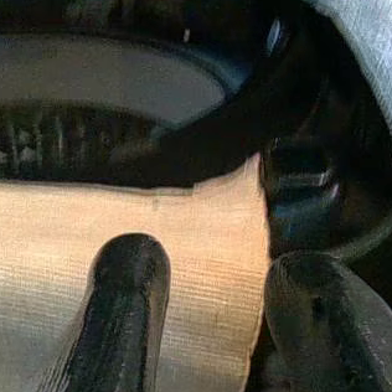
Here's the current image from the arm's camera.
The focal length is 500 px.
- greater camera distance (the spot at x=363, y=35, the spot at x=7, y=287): The spot at x=363, y=35
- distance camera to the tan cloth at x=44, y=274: 14.1 cm
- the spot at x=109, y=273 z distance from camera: 8.1 cm
